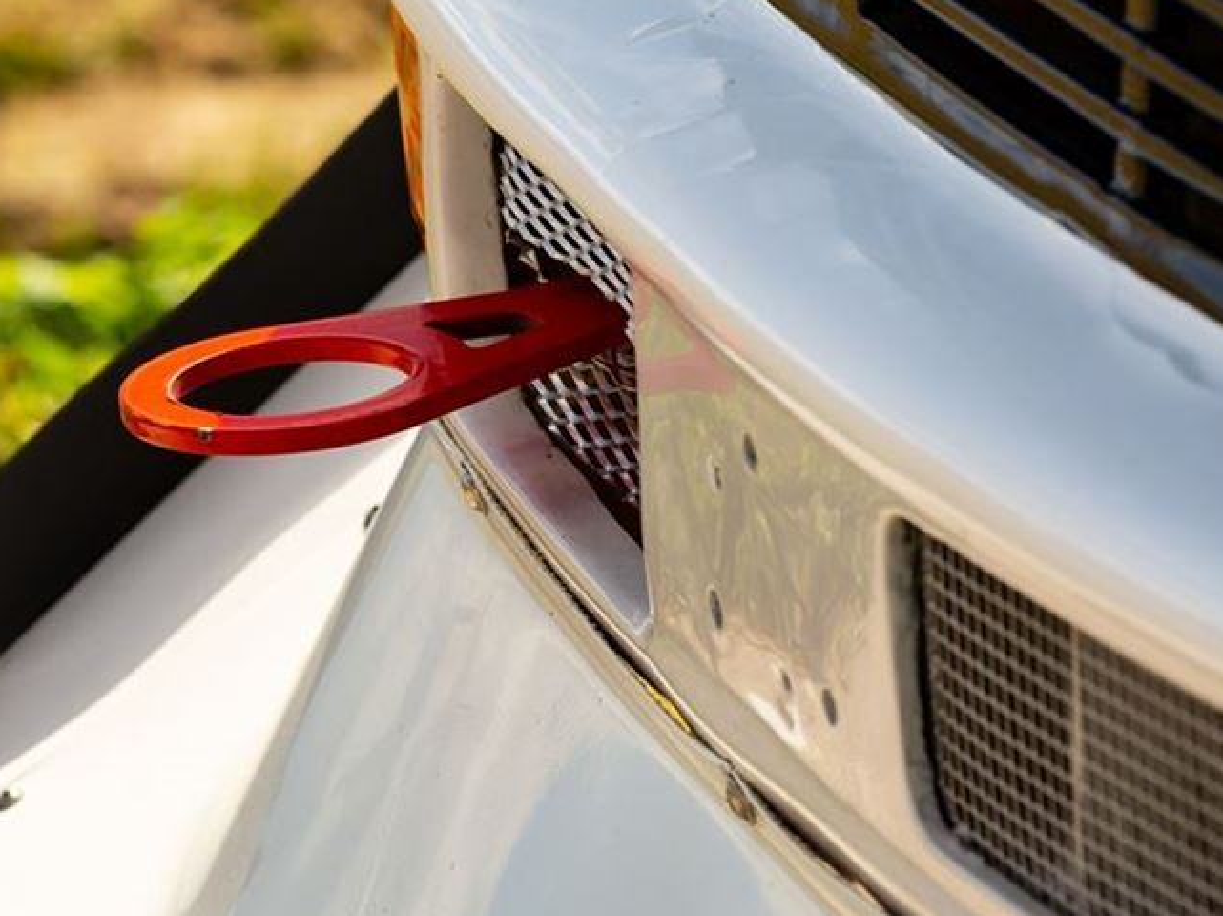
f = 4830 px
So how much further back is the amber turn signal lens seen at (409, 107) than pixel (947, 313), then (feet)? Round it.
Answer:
1
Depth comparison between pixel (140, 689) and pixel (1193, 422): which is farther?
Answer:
pixel (140, 689)
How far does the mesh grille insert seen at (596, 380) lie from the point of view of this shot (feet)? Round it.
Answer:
5
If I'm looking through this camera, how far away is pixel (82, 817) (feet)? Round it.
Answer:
6
